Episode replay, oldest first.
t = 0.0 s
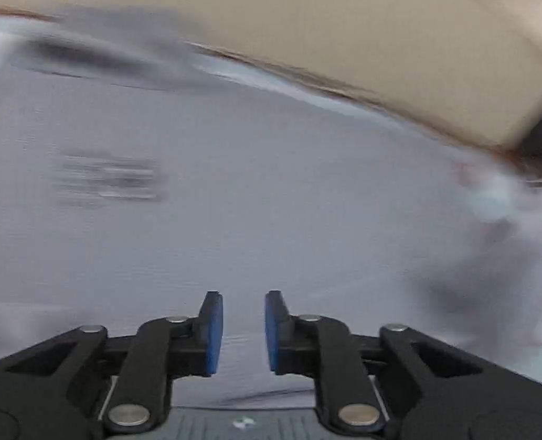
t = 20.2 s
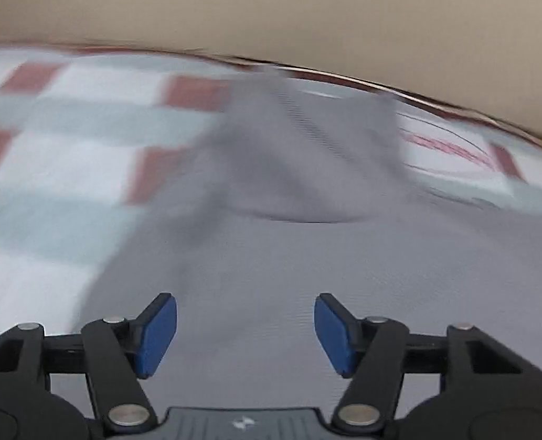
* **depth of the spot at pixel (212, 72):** 17 in
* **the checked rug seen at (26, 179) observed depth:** 11 in
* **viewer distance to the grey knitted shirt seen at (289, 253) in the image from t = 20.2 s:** 11 in
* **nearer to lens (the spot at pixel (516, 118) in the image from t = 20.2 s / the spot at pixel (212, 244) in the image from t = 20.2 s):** the spot at pixel (212, 244) in the image from t = 20.2 s
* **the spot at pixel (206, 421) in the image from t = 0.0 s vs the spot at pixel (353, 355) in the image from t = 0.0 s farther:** the spot at pixel (353, 355) in the image from t = 0.0 s
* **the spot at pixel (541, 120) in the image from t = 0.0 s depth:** 26 in
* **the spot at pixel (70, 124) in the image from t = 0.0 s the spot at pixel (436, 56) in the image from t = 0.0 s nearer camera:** the spot at pixel (70, 124) in the image from t = 0.0 s
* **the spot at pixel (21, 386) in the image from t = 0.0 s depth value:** 2 in
